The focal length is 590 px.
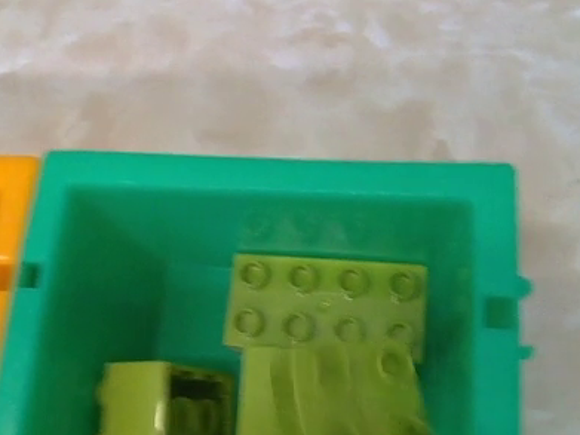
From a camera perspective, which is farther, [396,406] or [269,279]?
[269,279]

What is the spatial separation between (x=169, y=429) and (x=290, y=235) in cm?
6.4

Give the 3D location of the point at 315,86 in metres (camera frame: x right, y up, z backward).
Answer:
(0.010, 0.052, -0.240)

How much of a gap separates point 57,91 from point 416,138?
0.158 meters

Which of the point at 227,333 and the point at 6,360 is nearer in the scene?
the point at 6,360

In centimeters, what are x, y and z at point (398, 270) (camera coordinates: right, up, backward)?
(3.4, -1.7, -18.5)

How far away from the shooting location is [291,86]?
241 millimetres

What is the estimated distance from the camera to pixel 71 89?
0.258 m

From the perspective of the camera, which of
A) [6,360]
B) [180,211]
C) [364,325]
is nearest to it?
[6,360]

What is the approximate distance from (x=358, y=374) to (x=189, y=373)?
0.162 ft

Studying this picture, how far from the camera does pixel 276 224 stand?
6.44 inches

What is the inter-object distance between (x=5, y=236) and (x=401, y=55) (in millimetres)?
164

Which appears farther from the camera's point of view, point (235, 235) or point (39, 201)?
point (235, 235)

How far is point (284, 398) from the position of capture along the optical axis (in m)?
0.167

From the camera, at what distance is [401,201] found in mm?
139

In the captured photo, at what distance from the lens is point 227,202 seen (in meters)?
0.150

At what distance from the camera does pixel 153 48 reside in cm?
25.8

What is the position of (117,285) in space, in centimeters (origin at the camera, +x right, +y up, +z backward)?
(-5.3, -2.1, -17.7)

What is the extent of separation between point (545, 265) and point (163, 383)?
0.439 ft

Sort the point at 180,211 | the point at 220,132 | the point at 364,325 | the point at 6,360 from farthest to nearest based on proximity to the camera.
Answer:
the point at 220,132 → the point at 364,325 → the point at 180,211 → the point at 6,360

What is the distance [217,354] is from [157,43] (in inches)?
5.50

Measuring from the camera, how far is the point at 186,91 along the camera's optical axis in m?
0.249

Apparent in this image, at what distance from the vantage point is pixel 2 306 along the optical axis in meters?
0.143
